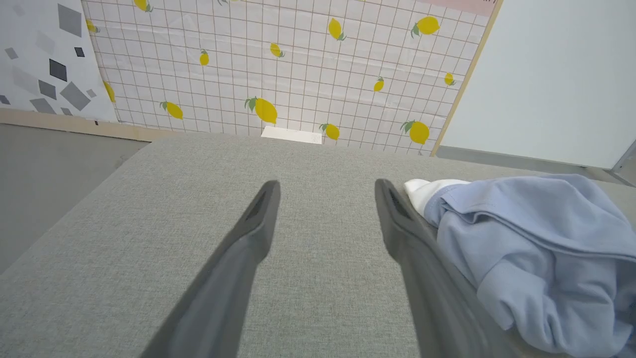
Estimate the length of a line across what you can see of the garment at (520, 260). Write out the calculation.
True size ≈ 12.9 cm
Endpoints: (520, 177), (520, 333)
Size in the image = 333 - 177 = 156 px
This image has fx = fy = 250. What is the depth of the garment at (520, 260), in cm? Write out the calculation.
Distance from the camera = focal length × true size / size in the image = 250 × 12.9 / 156 = 20.7 cm
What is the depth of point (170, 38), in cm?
72.8
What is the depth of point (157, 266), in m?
0.20
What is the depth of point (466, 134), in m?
1.09
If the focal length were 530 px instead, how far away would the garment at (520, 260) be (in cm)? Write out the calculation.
Distance from the camera = focal length × true size / size in the image = 530 × 12.9 / 156 = 43.8 cm
